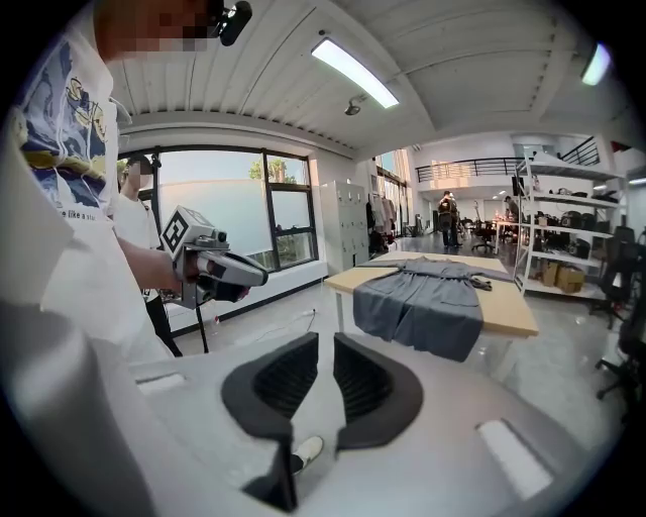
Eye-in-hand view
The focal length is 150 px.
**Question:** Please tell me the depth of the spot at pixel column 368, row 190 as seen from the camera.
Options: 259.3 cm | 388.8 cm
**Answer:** 388.8 cm

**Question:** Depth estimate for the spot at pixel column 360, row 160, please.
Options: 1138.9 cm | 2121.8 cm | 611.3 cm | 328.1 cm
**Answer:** 328.1 cm

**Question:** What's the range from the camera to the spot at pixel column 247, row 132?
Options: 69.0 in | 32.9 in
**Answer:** 69.0 in

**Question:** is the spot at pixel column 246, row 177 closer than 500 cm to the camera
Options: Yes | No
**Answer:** Yes

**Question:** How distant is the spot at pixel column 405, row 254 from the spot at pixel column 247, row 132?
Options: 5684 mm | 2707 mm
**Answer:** 2707 mm

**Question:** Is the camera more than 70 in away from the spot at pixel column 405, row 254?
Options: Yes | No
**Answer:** No

